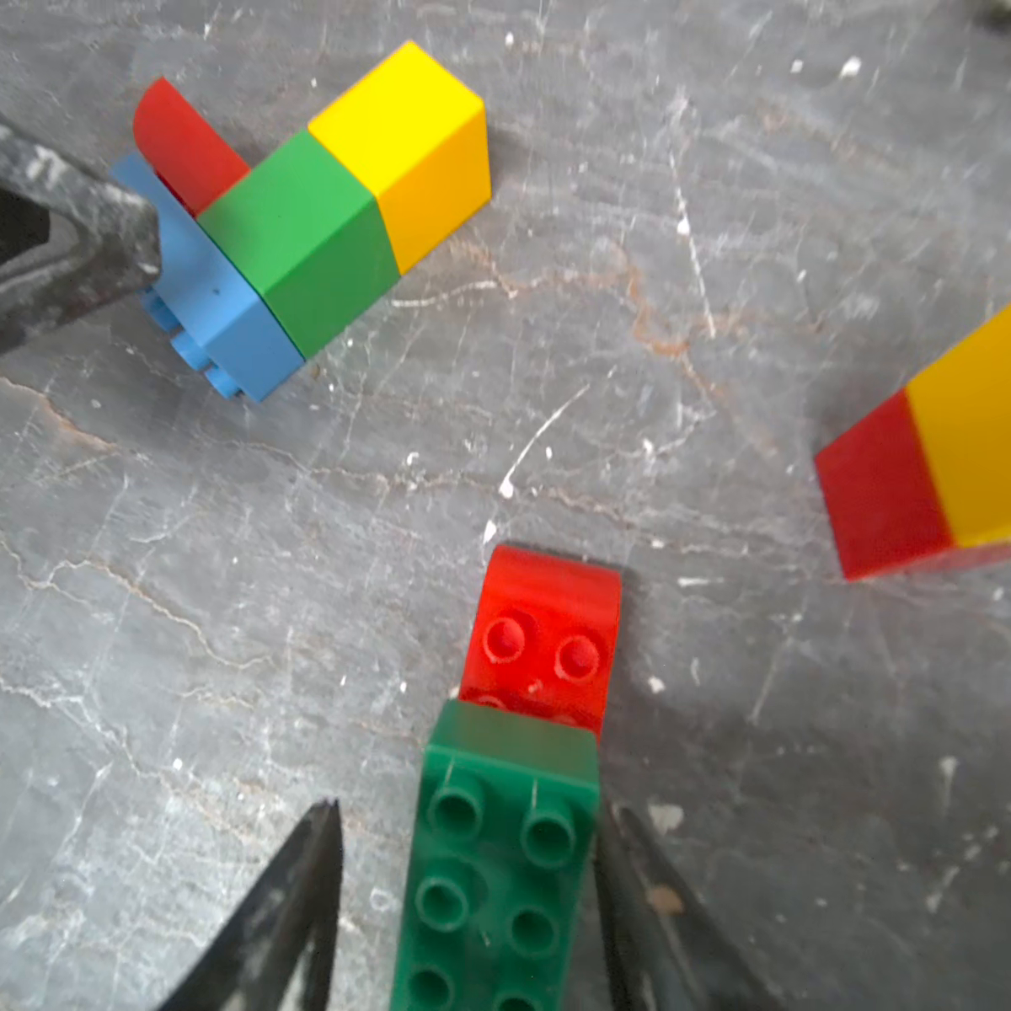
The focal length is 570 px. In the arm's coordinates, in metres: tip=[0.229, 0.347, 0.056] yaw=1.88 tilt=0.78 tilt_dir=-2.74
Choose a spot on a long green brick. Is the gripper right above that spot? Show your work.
Long green brick: pixel (499, 876)
Where the gripper would land: (479, 829)
Gap right in the image ≈ 0.004 m
Gap up in the image ≈ -0.008 m
Image right, in the arm's axes = (cos(yaw), sin(yaw)) = (cos(1.88), sin(1.88)) = (-0.304, 0.953)
Image up, in the arm's axes = (-sin(yaw), cos(yaw)) = (-0.953, -0.304)
Move = gap right * image right + gap up * image up = 0.004 * (-0.304, 0.953) + (-0.008) * (-0.953, -0.304) = (0.006, 0.006) m
Goal = tip + move = (0.229, 0.347) + (0.006, 0.006) = (0.235, 0.353) m
Distance to move = sqrt(0.006^2 + 0.006^2) = 0.008 m
Lined up (within 0.02 m)? 0.008 < 0.02, so yes
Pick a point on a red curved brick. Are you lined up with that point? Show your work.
Red curved brick: pixel (542, 630)
Where the gripper would land: (479, 829)
Gap right in the image ≈ 0.013 m
Gap up in the image ≈ 0.033 m
Image right, in the arm's axes = (cos(yaw), sin(yaw)) = (cos(1.88), sin(1.88)) = (-0.304, 0.953)
Image up, in the arm's axes = (-sin(yaw), cos(yaw)) = (-0.953, -0.304)
Move = gap right * image right + gap up * image up = 0.013 * (-0.304, 0.953) + 0.033 * (-0.953, -0.304) = (-0.035, 0.002) m
Goal = tip + move = (0.229, 0.347) + (-0.035, 0.002) = (0.194, 0.349) m
Distance to move = sqrt((-0.035)^2 + 0.002^2) = 0.035 m
Lined up (within 0.02 m)? 0.035 >= 0.02, so no
